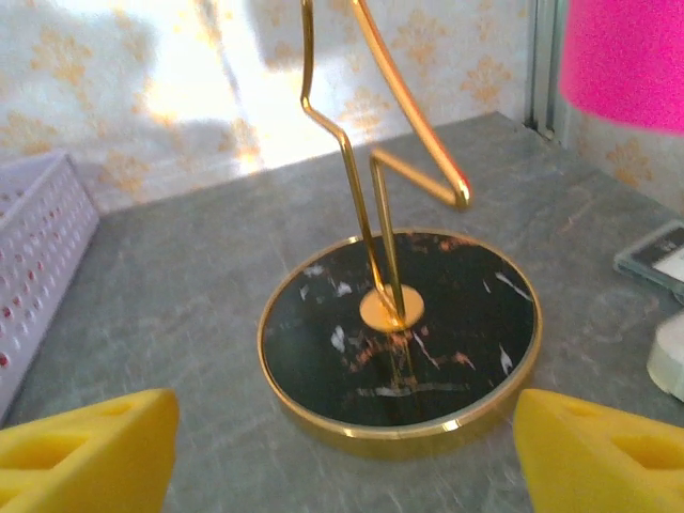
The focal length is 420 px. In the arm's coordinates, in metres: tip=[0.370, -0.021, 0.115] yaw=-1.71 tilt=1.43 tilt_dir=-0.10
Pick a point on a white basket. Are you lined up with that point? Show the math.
White basket: at (48, 214)
Where the gripper would land if lowered vertically: below the image
Offset right in the image ≈ -0.267 m
Offset up in the image ≈ 0.250 m
Image right, in the arm's axes = (cos(yaw), sin(yaw)) = (cos(-1.71), sin(-1.71)) = (-0.139, -0.990)
Image up, in the arm's axes = (-sin(yaw), cos(yaw)) = (0.990, -0.139)
Move = offset right · image right + offset up · image up = -0.267 · (-0.139, -0.990) + 0.250 · (0.990, -0.139) = (0.285, 0.230) m
Goal = tip + move = (0.370, -0.021) + (0.285, 0.230) = (0.655, 0.209) m
Length of the move = √(0.285² + 0.230²) = 0.366 m
Lined up (within 0.02 m)? 0.366 ≥ 0.02, so no
